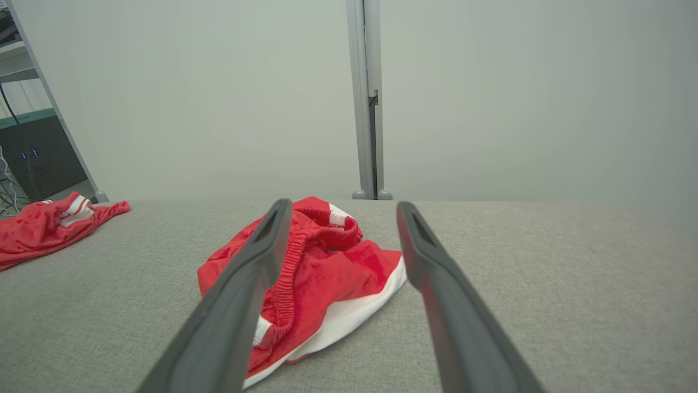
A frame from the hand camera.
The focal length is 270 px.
For the spot at (312,174) versus the spot at (602,22), the deeper object is the spot at (312,174).
Weighing the spot at (383,48) against the spot at (68,67) for camera distance, the nearer is the spot at (383,48).
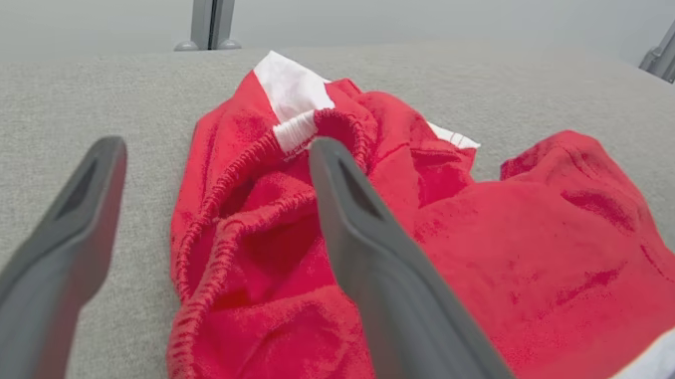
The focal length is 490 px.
For the spot at (8,220) versus the spot at (647,169), the deeper object is the spot at (647,169).
Weighing the spot at (88,230) against the spot at (76,108) for camera distance, the nearer is the spot at (88,230).
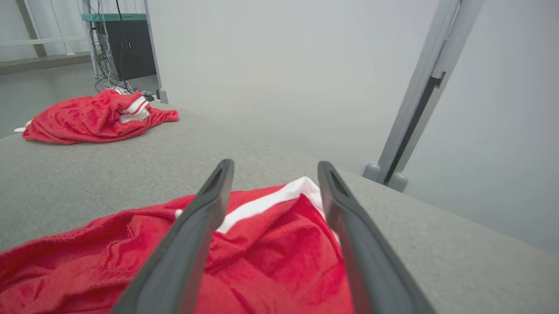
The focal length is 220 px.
For the spot at (87,289) versus the spot at (159,213), the deeper object is the spot at (159,213).
Weighing the spot at (363,92) against the spot at (444,225) for camera distance, the nearer is the spot at (444,225).
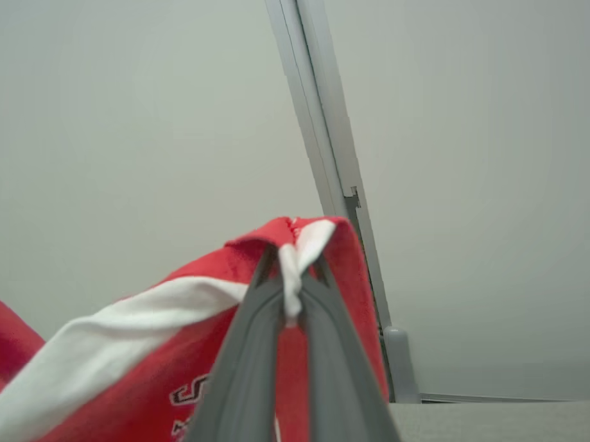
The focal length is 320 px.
For the spot at (19,200) versus the spot at (226,31), the deeper object is the spot at (19,200).
Weighing the spot at (70,28) against the spot at (560,79) for camera distance, the nearer is the spot at (560,79).
